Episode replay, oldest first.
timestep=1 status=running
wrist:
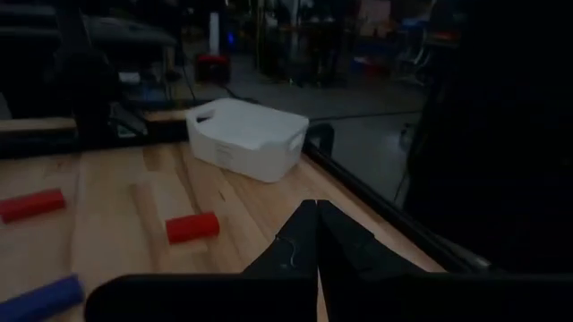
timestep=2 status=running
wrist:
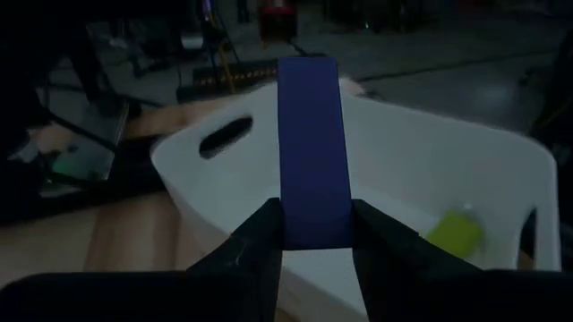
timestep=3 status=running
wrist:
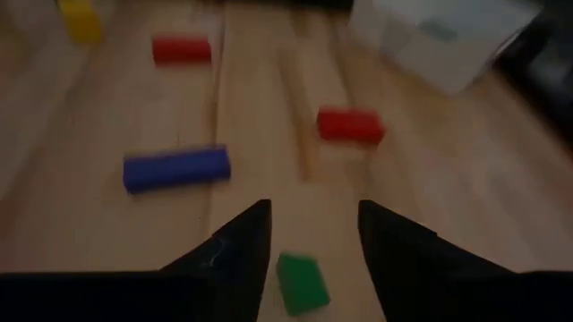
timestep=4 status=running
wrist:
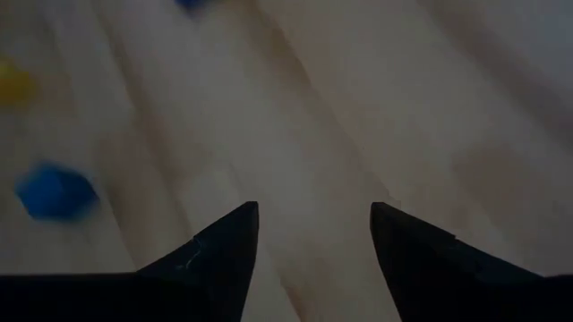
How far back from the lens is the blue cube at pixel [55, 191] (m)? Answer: 0.207
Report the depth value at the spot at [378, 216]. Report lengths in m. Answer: 0.098
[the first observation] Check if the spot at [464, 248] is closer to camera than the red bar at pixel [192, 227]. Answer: no
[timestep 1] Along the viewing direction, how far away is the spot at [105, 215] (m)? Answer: 0.371
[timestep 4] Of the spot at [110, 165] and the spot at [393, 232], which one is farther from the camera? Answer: spot at [110, 165]
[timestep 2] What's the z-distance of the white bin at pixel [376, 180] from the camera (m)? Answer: 0.230
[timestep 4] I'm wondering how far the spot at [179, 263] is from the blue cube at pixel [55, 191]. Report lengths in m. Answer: 0.206
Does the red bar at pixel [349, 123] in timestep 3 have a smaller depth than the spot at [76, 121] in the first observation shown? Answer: yes
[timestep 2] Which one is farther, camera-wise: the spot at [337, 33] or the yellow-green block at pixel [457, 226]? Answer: spot at [337, 33]
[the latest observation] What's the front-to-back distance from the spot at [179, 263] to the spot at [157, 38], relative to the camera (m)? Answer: 0.211
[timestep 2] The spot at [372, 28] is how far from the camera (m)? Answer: 3.920
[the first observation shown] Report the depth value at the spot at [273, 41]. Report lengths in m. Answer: 4.719
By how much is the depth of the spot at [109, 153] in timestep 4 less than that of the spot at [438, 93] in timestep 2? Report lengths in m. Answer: 2.090
